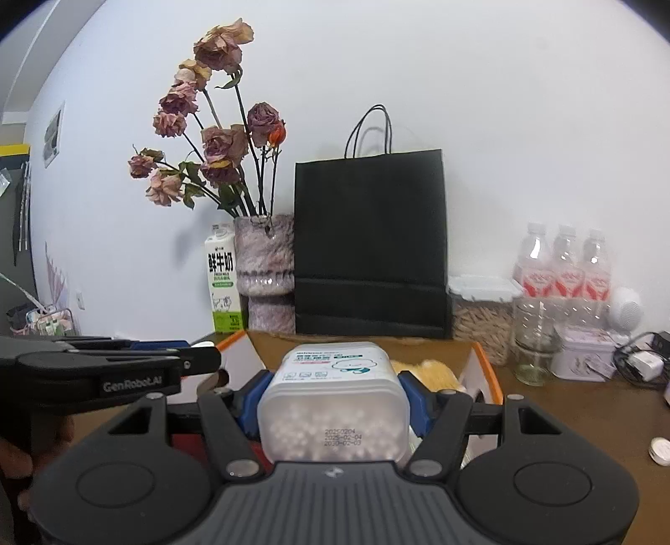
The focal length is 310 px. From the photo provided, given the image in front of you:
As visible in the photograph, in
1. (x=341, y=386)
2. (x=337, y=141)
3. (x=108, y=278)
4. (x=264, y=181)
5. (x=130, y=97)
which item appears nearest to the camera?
(x=341, y=386)

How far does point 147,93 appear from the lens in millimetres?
721

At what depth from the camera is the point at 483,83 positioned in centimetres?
41.8

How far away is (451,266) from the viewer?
1.787ft

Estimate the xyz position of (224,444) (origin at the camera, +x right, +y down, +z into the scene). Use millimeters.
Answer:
(-26, 33, 64)

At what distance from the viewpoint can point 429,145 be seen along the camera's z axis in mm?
500

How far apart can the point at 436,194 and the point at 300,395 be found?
0.405 meters

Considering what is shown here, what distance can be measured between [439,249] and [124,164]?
106.7 centimetres

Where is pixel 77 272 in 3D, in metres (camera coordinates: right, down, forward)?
(-1.295, -0.152, 1.153)

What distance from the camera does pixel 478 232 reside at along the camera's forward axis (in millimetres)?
509

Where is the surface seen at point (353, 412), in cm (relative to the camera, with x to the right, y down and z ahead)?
(0.5, 3.0, 8.3)

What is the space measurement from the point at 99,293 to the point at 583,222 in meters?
1.636

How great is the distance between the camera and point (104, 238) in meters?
0.972

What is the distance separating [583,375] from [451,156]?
0.434m

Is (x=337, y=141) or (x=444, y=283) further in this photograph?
(x=337, y=141)

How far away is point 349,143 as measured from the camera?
55.0cm

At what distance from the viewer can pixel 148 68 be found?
2.278 feet

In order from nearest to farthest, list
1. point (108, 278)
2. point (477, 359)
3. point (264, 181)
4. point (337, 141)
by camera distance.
point (477, 359), point (337, 141), point (264, 181), point (108, 278)

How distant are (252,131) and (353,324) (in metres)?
0.362

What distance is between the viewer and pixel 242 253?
56.0 centimetres

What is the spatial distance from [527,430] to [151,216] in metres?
1.034

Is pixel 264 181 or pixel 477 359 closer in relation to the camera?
pixel 477 359

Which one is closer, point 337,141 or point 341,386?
point 341,386
